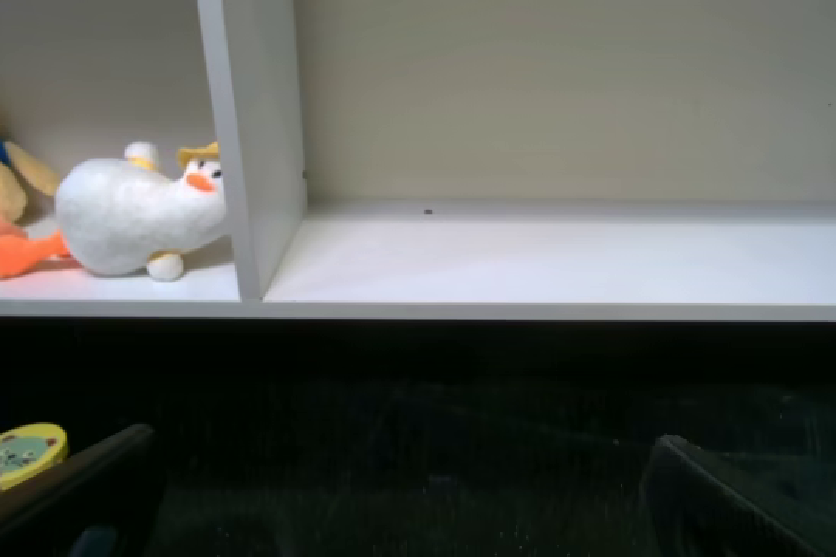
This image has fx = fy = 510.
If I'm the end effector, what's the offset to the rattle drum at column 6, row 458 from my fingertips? 23.5 centimetres left, 15.5 centimetres down and 13.2 centimetres forward.
